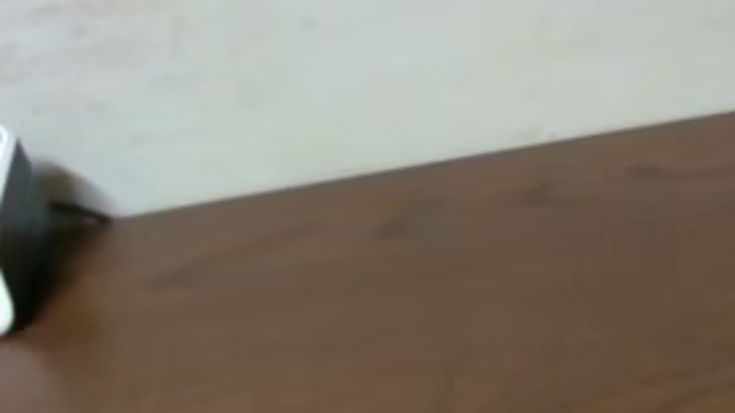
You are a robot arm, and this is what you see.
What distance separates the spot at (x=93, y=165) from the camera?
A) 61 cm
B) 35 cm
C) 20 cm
A
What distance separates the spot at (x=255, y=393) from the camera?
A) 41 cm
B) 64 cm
A
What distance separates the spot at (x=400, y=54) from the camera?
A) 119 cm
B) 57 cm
B
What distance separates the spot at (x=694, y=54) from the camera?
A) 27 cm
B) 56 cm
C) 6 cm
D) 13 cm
B
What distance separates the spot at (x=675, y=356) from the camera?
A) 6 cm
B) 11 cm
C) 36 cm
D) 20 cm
C
